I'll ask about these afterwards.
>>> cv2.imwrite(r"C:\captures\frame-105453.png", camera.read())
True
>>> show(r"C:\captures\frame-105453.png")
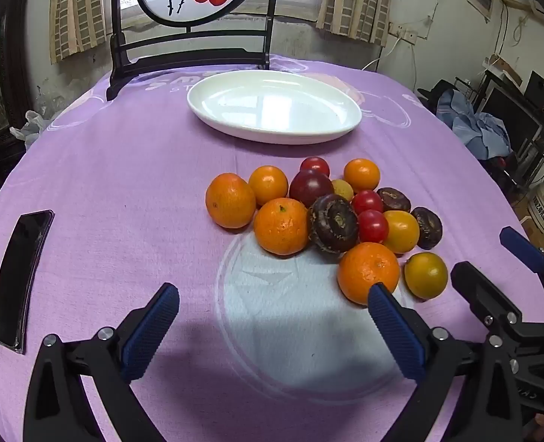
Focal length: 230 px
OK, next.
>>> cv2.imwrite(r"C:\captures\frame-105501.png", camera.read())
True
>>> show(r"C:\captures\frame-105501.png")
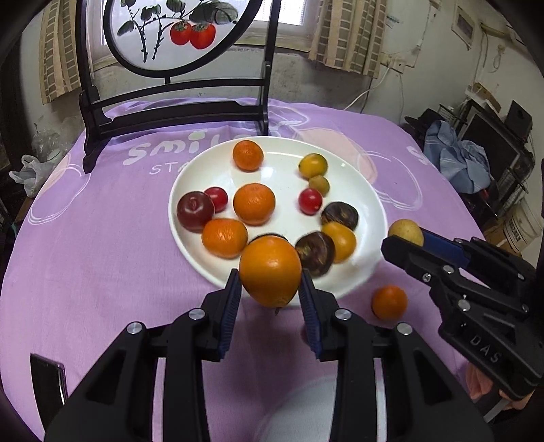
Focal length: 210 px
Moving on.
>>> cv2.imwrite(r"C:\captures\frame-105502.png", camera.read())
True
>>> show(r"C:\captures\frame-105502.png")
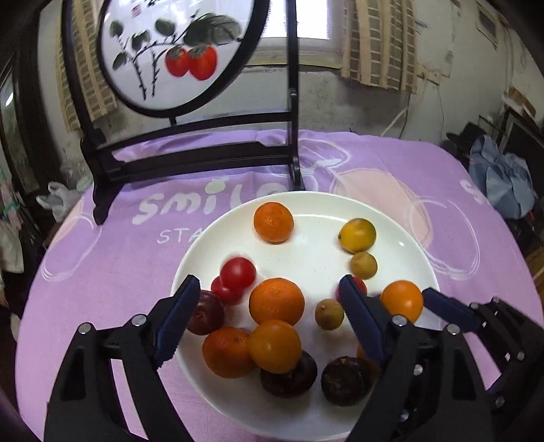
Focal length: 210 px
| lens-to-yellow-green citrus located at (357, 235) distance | 20 cm. |
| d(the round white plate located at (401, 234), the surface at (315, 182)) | 15 cm. |
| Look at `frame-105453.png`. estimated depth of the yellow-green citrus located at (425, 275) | 15 cm. |
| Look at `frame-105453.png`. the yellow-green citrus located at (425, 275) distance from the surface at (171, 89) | 46 cm. |
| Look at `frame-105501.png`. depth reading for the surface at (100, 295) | 16 cm. |
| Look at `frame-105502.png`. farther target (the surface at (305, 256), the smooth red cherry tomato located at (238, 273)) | The surface at (305, 256). |
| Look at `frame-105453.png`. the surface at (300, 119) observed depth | 31 cm. |
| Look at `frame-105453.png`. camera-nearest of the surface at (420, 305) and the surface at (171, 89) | The surface at (420, 305). |
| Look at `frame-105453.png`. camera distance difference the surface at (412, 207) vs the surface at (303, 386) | 11 cm. |
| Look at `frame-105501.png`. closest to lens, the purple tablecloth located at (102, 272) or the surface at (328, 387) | The surface at (328, 387). |
